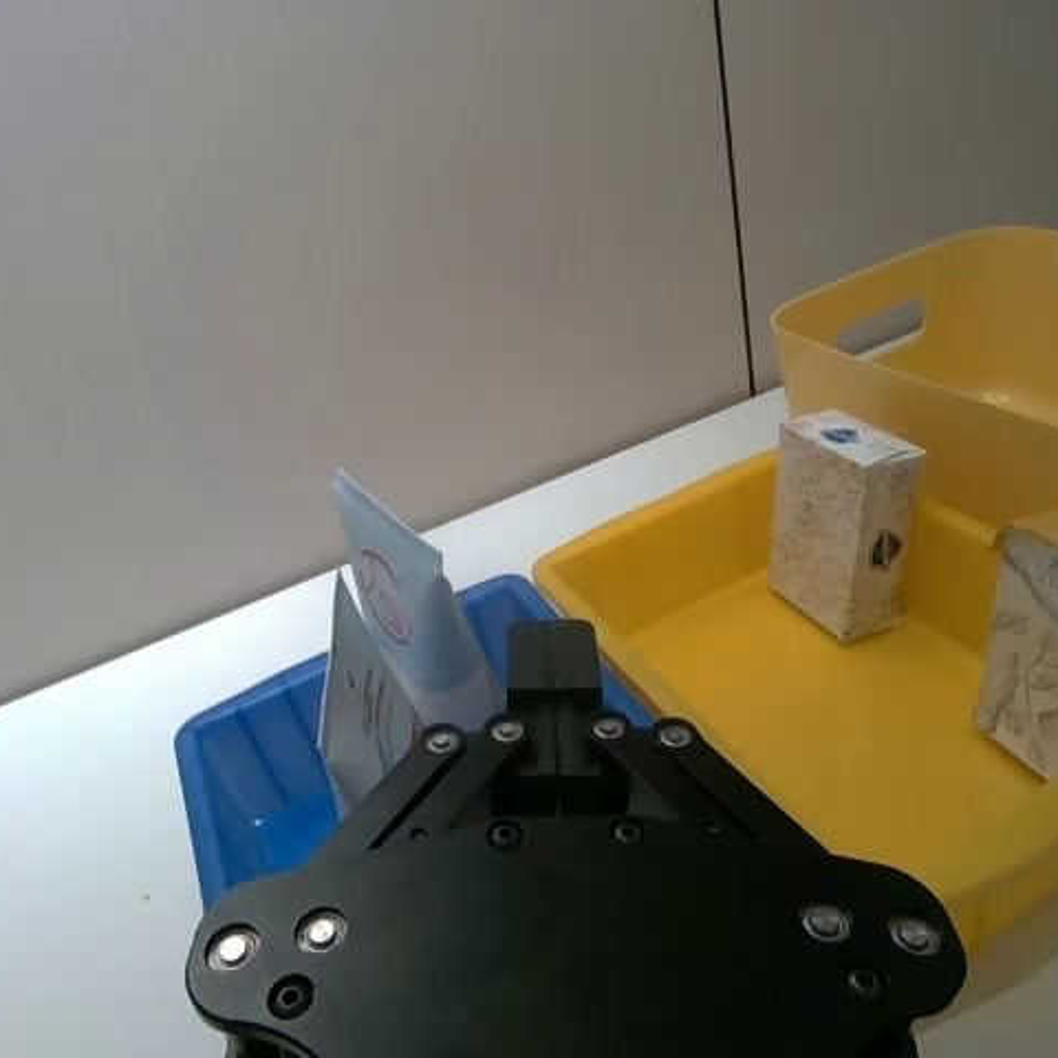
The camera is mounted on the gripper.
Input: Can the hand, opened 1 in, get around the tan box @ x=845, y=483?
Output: No.
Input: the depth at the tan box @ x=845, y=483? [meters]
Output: Estimated at 0.396 m.
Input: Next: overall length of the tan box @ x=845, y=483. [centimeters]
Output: Estimated 10.5 cm.
